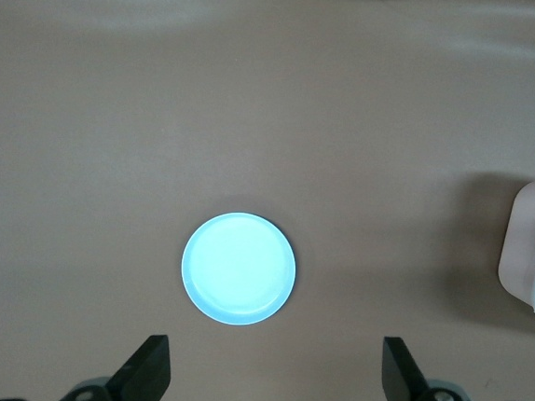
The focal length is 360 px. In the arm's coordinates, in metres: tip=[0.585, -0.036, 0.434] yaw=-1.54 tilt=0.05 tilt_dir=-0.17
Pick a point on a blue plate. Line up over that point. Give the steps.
Blue plate: pixel (238, 262)
Where the gripper would land: (290, 249)
Offset right in the picture ≈ -0.088 m
Offset up in the picture ≈ -0.022 m
Picture right, in the arm's axes = (cos(yaw), sin(yaw)) = (cos(-1.54), sin(-1.54)) = (0.031, -1.000)
Picture up, in the arm's axes = (-sin(yaw), cos(yaw)) = (1.000, 0.031)
Move = offset right · picture right + offset up · picture up = -0.088 · (0.031, -1.000) + (-0.022) · (1.000, 0.031) = (-0.025, 0.087) m
New position = tip + move = (0.585, -0.036) + (-0.025, 0.087) = (0.560, 0.051) m
Length of the move = √((-0.025)² + 0.087²) = 0.091 m
Already lined up (within 0.02 m)? 0.091 ≥ 0.02, so no
